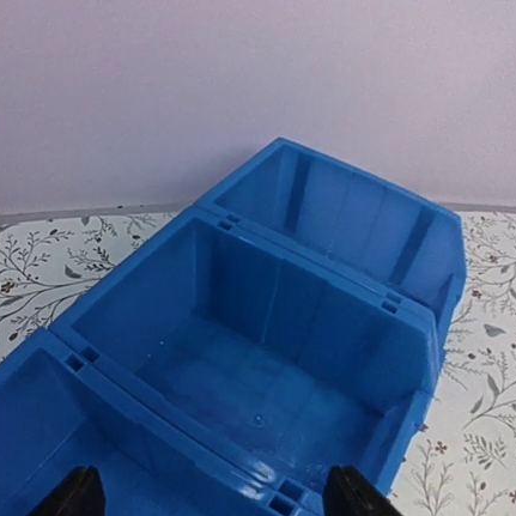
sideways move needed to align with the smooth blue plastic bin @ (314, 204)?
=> Right by 106 mm
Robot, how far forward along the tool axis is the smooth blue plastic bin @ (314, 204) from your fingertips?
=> 355 mm
